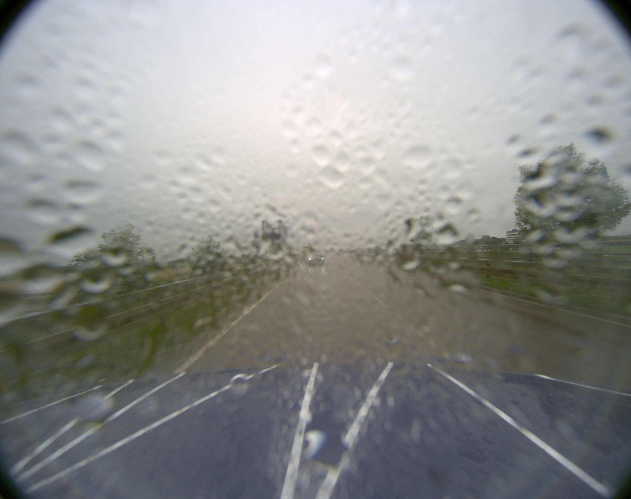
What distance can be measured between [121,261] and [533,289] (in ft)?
51.9

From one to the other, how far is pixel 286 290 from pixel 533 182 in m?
14.4

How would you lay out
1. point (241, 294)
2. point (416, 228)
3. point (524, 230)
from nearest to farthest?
point (241, 294) < point (524, 230) < point (416, 228)

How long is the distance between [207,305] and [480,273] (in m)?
9.93

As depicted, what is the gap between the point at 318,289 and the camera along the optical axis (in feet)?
31.0

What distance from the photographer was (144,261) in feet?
34.6

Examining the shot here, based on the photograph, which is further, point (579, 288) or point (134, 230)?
point (134, 230)

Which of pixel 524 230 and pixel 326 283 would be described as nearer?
pixel 326 283

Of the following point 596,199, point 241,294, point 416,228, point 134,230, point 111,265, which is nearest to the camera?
point 241,294

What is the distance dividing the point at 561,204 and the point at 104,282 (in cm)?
2238

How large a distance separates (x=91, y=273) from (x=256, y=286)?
622cm

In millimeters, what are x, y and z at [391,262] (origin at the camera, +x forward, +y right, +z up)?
(20265, 6841, -959)

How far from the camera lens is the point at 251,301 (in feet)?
24.6

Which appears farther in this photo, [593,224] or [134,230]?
[593,224]

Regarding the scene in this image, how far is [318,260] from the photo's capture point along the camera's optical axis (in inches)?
961

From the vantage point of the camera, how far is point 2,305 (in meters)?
50.9

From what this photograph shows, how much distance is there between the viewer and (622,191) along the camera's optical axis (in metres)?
11.1

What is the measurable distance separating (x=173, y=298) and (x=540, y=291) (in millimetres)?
9821

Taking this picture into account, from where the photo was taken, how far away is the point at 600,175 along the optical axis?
37.1 ft

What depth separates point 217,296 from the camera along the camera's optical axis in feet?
20.7

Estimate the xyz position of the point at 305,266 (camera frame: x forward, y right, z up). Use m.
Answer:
(23.69, -1.17, -1.53)

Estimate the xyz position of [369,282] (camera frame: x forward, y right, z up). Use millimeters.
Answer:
(10860, 2590, -1494)

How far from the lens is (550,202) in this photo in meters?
11.7
